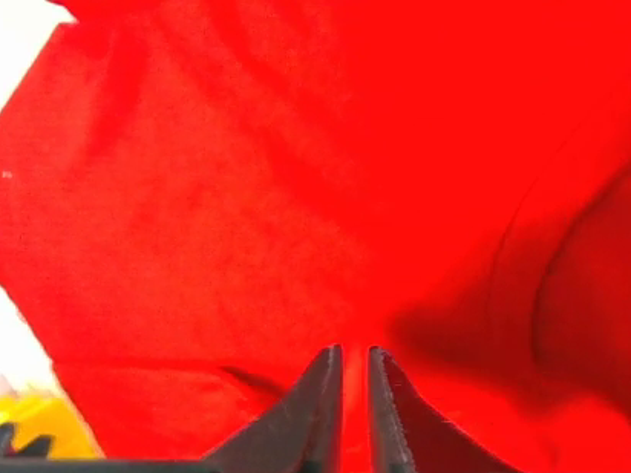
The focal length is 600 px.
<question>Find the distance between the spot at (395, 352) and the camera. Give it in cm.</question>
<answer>It's 24.9 centimeters away.</answer>
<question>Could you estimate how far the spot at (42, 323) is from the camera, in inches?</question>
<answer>That's 22.5 inches.</answer>
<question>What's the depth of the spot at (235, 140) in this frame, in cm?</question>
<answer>About 25.8 centimeters.</answer>
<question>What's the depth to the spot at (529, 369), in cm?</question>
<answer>Somewhere near 20.3 centimeters.</answer>
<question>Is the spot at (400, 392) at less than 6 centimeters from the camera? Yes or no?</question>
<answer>No</answer>
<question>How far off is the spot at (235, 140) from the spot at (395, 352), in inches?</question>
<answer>Looks like 4.4 inches.</answer>
